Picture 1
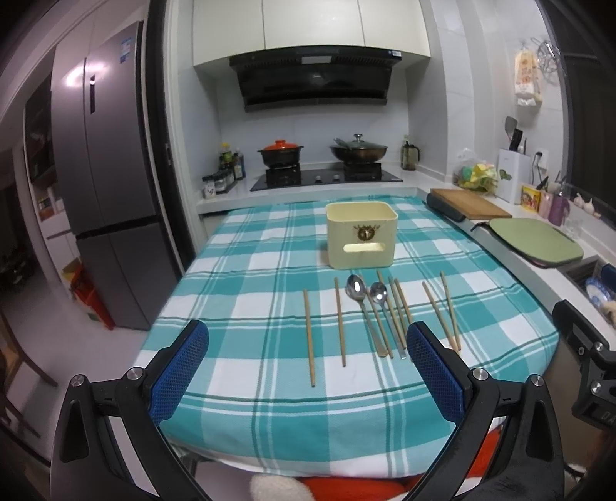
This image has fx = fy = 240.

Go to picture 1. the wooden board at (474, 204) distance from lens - 68.4 centimeters
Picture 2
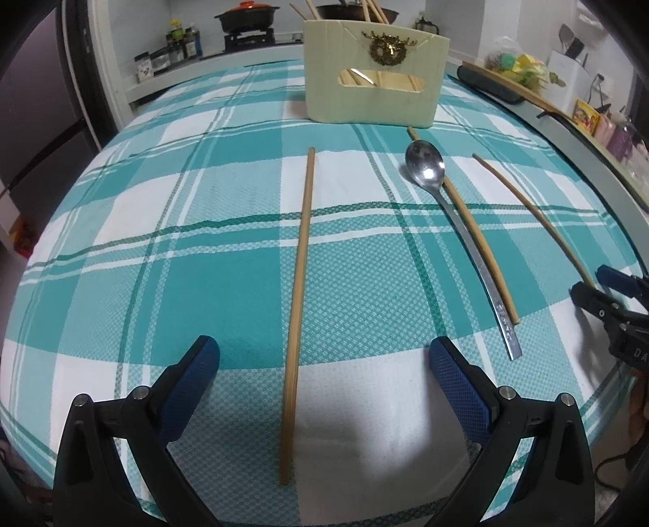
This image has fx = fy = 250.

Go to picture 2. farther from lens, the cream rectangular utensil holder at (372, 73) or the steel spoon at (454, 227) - the cream rectangular utensil holder
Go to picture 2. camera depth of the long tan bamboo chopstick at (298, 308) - 12.0 centimeters
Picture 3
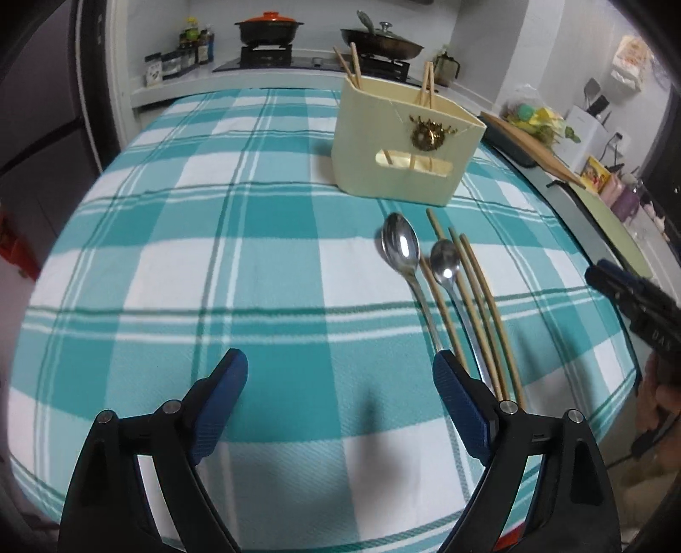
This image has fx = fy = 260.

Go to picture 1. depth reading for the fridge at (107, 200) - 88.6 centimeters
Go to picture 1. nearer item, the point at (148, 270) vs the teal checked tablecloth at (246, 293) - the teal checked tablecloth at (246, 293)
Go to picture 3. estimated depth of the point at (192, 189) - 26.4 centimeters
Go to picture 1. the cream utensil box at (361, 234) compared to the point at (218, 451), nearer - the point at (218, 451)
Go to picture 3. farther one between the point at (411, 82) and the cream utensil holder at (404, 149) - the point at (411, 82)
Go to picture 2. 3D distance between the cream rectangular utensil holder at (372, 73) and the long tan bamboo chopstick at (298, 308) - 24.3 centimeters
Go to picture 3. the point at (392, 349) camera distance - 18.7 centimeters
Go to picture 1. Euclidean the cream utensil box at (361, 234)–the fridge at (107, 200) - 123.0 centimeters
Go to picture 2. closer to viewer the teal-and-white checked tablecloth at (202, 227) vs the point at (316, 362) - the point at (316, 362)
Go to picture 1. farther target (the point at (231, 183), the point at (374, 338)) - the point at (231, 183)
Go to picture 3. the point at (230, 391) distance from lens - 9.5 centimeters
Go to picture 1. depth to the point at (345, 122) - 133.4 centimeters
